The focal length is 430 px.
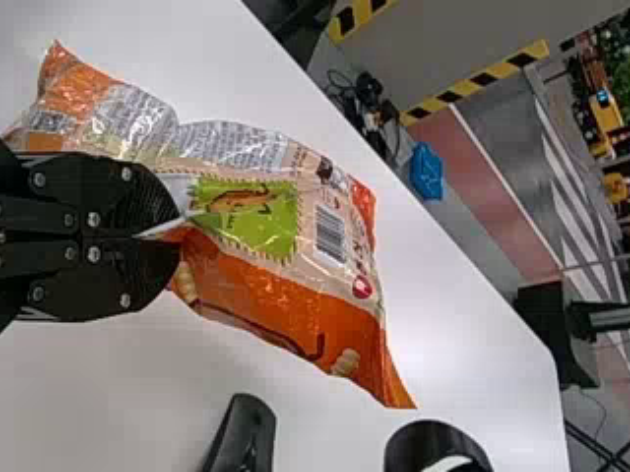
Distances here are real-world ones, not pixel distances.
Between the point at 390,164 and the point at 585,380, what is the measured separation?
1925mm

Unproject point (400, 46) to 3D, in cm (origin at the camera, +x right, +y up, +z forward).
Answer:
(42.8, 95.3, 213.2)

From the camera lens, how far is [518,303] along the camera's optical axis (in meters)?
2.957

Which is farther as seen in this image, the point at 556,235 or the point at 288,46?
the point at 556,235

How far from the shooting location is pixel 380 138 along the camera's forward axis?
2.138 metres

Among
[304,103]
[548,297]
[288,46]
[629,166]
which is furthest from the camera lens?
[629,166]

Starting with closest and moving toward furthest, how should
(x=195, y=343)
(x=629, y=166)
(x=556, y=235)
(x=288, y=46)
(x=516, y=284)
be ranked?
(x=195, y=343) < (x=288, y=46) < (x=516, y=284) < (x=556, y=235) < (x=629, y=166)

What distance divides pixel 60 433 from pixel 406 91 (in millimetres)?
2322

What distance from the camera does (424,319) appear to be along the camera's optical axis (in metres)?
0.613

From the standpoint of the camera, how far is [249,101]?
454 mm

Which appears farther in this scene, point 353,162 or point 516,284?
point 516,284

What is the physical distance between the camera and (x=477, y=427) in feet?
2.083

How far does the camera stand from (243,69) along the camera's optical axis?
1.514 feet

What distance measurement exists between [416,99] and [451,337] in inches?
75.51

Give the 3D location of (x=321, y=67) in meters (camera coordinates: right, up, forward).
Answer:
(0.032, 0.801, 2.024)

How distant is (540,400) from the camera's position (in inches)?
33.49

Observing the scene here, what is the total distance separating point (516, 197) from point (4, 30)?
13.657ft

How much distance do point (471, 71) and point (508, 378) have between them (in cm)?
180.1

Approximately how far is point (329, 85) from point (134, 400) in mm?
1927

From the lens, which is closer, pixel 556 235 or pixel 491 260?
pixel 491 260

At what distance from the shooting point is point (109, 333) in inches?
11.81

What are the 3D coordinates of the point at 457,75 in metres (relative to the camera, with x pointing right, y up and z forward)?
(0.726, 0.819, 2.170)

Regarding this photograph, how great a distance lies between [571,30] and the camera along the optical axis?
1898mm
